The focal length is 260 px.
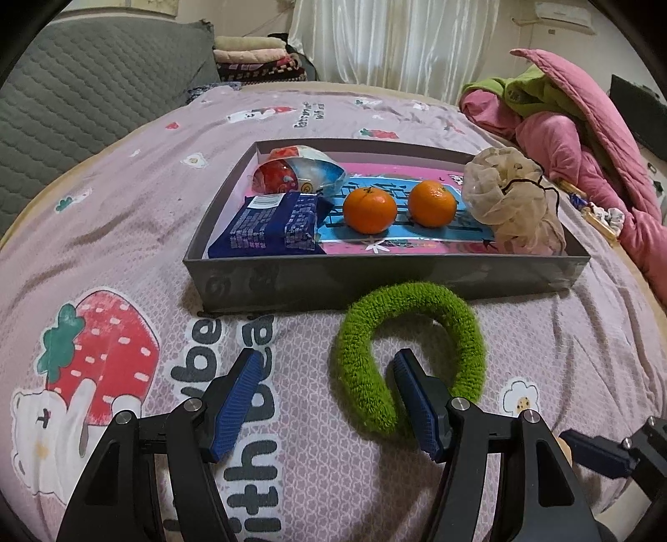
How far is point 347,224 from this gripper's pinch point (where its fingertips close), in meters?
0.10

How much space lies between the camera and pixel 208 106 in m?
0.54

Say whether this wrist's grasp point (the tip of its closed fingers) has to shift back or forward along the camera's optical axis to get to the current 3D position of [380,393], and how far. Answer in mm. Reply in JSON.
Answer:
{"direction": "back", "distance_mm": 37}

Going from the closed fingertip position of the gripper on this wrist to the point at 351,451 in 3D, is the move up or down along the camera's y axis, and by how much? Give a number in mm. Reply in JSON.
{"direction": "down", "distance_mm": 33}

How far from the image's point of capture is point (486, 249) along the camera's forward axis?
175mm

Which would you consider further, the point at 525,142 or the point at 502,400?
the point at 525,142

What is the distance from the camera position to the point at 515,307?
0.463 feet

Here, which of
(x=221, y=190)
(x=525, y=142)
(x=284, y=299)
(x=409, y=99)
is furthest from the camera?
(x=409, y=99)

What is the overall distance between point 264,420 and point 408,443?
0.203 feet

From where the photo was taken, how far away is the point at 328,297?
13.0cm

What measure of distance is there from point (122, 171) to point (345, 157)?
332mm

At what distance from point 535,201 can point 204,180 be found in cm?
30.3

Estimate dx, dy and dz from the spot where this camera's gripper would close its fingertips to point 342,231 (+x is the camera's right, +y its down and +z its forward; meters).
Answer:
(0.009, -0.073, 0.050)

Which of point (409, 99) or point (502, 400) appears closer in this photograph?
point (502, 400)

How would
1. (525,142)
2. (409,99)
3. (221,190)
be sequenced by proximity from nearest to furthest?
(221,190) < (525,142) < (409,99)

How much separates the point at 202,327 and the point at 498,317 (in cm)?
17.3

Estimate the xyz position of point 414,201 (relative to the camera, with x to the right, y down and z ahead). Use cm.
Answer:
(6.3, -6.3, 17.8)

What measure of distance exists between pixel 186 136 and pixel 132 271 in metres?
0.34

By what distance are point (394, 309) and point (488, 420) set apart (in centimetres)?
6.6

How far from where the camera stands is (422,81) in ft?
6.42

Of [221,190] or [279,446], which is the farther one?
[221,190]

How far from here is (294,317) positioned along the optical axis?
0.13 meters

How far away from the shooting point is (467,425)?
0.06 meters

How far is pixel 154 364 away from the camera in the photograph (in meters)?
0.10

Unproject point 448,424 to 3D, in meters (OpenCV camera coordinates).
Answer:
(0.038, 0.044, 0.067)

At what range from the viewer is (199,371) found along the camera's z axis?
106mm

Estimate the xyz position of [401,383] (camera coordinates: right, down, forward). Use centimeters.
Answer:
(3.1, 4.2, 10.2)
